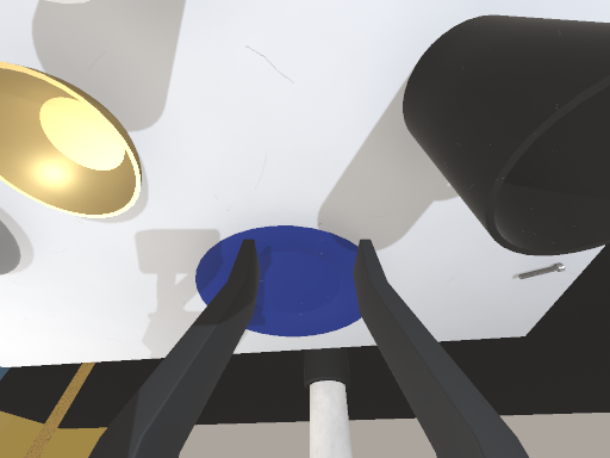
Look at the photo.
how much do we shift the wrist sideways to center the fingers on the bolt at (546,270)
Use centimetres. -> Right 26.4 centimetres.
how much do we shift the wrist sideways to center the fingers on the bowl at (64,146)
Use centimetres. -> Left 18.0 centimetres.
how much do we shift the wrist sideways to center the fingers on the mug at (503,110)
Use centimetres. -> Right 6.8 centimetres.
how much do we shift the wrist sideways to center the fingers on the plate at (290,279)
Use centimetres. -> Left 1.8 centimetres.
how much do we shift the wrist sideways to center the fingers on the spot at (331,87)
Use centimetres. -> Right 1.7 centimetres.
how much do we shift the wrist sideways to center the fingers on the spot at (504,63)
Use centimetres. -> Right 7.5 centimetres.
